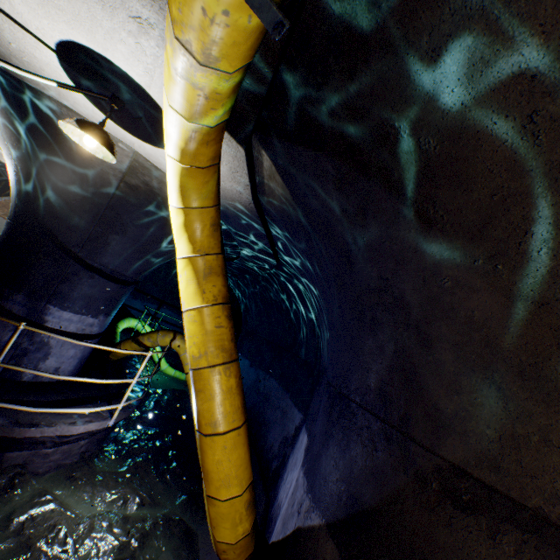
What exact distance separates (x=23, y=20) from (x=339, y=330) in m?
3.66

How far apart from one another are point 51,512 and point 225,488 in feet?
9.59

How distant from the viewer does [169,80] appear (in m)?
1.57

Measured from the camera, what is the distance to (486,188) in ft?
4.03

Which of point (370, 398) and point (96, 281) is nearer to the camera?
point (370, 398)

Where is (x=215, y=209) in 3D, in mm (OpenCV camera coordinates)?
(-552, -605, 2404)

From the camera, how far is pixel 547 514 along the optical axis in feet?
3.77

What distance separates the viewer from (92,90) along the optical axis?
2666 mm

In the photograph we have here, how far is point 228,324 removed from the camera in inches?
95.3

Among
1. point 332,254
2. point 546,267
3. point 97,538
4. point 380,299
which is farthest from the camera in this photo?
point 97,538

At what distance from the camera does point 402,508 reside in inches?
62.3

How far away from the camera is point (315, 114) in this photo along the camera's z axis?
1.77 meters

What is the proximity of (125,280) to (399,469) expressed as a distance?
18.1 ft

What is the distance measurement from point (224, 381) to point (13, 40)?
3.52 meters

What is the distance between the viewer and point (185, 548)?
398 cm

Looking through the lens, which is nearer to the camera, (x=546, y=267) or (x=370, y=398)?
(x=546, y=267)

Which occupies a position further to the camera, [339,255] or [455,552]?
[339,255]

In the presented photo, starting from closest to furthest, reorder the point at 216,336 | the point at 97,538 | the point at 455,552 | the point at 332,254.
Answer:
the point at 455,552 < the point at 216,336 < the point at 332,254 < the point at 97,538

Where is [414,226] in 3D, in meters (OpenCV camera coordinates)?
(0.76, -0.30, 1.58)

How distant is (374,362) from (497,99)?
1.70m

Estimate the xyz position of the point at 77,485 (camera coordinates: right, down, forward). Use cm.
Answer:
(-298, 302, 412)

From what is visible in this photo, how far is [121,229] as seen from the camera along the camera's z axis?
189 inches

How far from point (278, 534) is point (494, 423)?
2.67 metres
